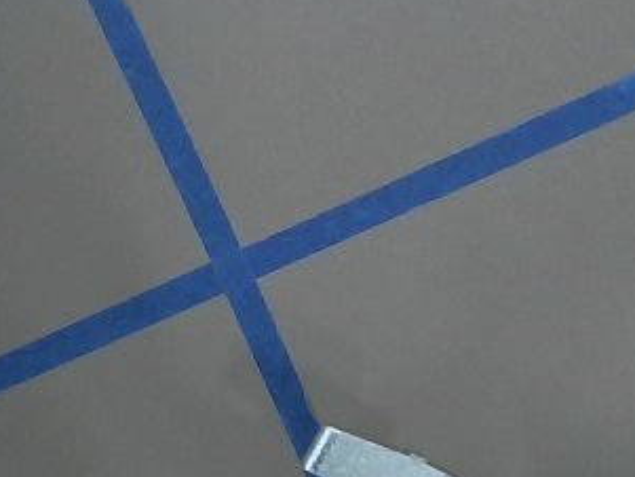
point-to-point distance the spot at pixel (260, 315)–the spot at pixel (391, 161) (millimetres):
59
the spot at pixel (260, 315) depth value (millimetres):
285
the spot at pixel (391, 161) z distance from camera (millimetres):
283
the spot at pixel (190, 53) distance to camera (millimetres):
284
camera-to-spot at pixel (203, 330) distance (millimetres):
286
